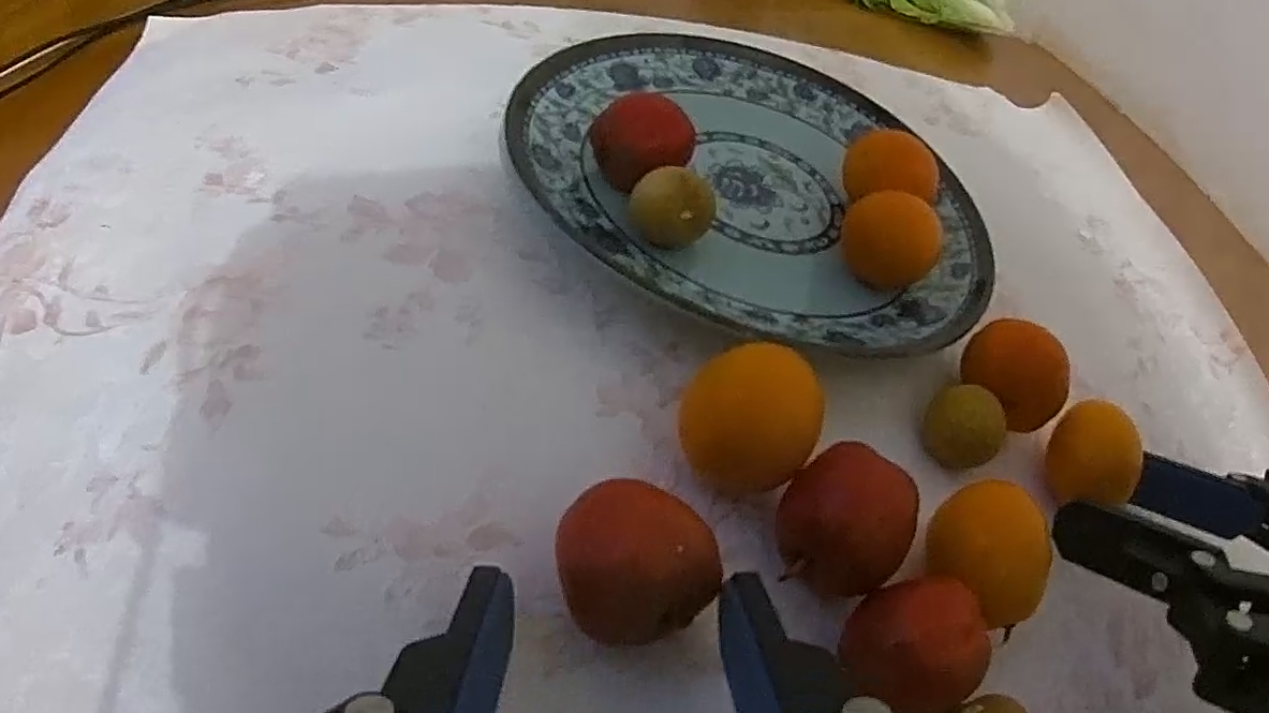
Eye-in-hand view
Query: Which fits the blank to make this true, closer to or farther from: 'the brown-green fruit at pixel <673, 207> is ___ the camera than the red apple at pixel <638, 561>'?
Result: farther from
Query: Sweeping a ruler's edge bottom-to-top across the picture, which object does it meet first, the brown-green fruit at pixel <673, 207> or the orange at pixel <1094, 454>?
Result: the orange
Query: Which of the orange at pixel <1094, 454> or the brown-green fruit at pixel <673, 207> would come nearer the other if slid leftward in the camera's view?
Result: the orange
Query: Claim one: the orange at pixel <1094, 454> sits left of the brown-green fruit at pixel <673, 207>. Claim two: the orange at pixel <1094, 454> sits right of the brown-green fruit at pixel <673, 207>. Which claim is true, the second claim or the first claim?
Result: the second claim
